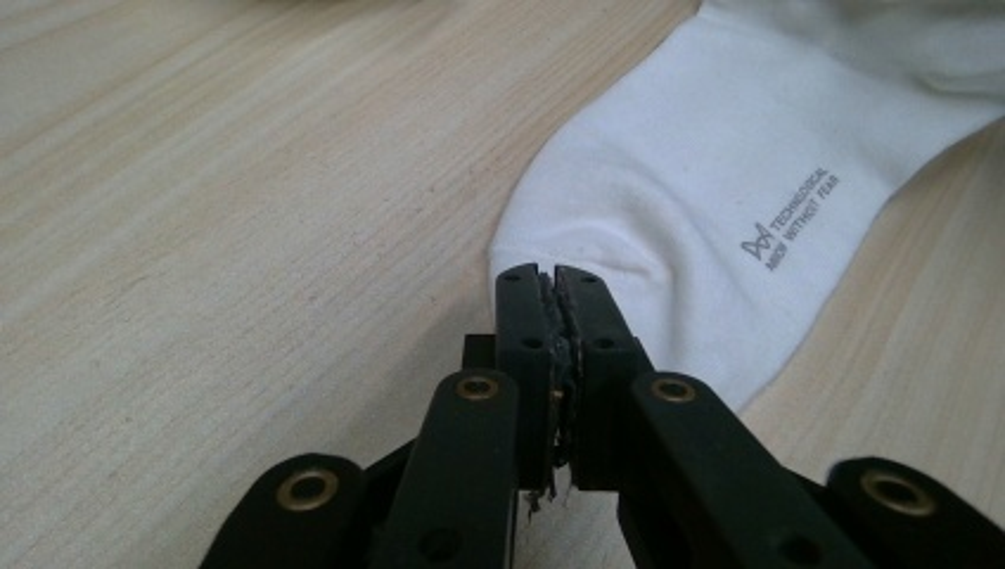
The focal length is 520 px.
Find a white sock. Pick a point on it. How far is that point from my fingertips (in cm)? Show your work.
Where the fingertips would meet: pixel (546, 318), depth ≈ 11.4 cm
White sock: pixel (707, 190), depth ≈ 14.0 cm
Forward = object depth - fingertip depth = 14.0 - 11.4 = 2.6 cm
Right of the fingertips ≈ 4.6 cm
Down from the fingertips ≈ -3.3 cm
Straight-line distance = sqrt(forward^2 + right^2 + down^2) = sqrt(2.6^2 + 4.6^2 + (-3.3)^2) = 6.2 cm
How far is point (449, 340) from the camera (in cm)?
11.2
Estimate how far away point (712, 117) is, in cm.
15.2
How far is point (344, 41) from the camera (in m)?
0.141
